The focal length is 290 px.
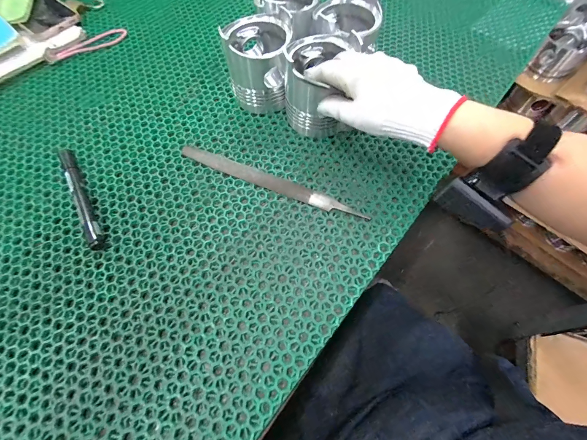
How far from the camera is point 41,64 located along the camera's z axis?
0.44 m

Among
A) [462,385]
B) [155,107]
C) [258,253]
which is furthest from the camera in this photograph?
[155,107]

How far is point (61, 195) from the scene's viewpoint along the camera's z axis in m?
0.34

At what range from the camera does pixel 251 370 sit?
0.27 m

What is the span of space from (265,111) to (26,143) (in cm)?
31.0

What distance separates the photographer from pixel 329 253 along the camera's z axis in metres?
0.31

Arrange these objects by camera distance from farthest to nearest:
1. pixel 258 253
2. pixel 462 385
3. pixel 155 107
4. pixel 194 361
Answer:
1. pixel 155 107
2. pixel 462 385
3. pixel 258 253
4. pixel 194 361

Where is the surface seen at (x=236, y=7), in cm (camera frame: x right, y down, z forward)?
(-9.9, -37.0, 50.9)

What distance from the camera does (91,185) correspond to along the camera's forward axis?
0.35 m

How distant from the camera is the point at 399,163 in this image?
36.3 centimetres

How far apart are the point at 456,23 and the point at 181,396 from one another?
25.47 inches

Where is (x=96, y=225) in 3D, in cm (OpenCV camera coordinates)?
(-21.2, 0.6, 31.5)

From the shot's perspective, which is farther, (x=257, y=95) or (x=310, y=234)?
(x=257, y=95)

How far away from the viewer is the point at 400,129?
27.5 centimetres

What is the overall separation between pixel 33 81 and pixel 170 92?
8.12 inches

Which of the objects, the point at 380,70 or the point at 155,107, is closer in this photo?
the point at 380,70

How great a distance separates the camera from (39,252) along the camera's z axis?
1.024 feet

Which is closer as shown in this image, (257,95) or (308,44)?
(308,44)

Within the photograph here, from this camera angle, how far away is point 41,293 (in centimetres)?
29.2

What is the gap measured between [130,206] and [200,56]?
267 mm

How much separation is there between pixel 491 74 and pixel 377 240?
0.33 m

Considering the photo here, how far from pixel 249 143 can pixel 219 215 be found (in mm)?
108

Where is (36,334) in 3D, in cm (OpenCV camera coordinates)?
(-24.2, 10.8, 27.6)
